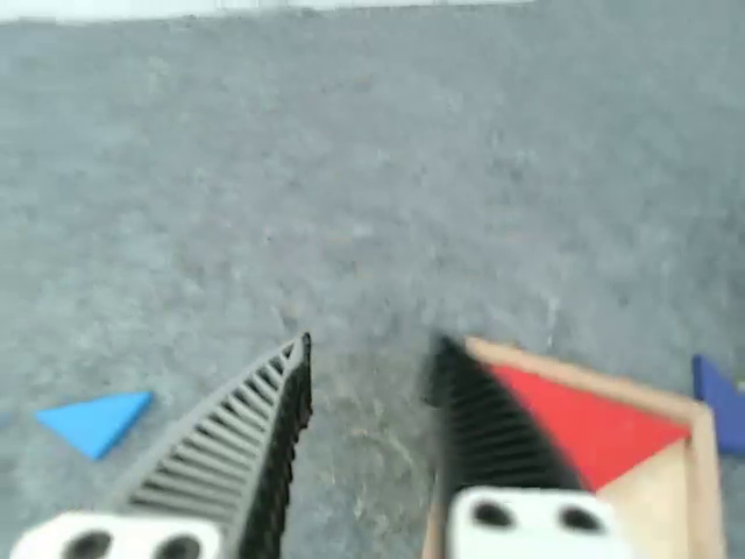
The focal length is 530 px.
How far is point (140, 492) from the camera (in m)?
0.081
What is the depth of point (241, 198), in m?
0.260
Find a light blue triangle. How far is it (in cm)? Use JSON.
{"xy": [94, 420], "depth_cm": 21.3}
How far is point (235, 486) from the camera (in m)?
0.083
